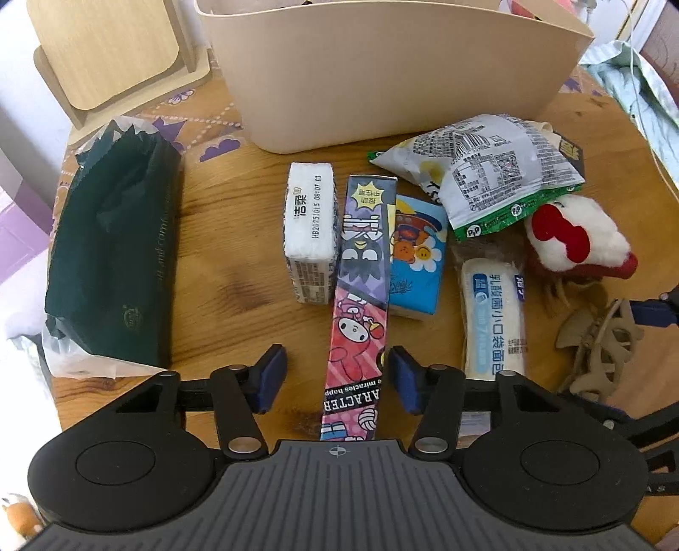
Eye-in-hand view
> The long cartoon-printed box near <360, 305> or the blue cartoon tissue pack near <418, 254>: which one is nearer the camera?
the long cartoon-printed box
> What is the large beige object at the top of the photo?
It is a large beige bin or basket.
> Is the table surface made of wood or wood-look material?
Yes, it is.
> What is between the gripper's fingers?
A long, narrow box printed with cartoon characters is between the fingers.
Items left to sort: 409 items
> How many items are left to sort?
There are 409 items left to sort.
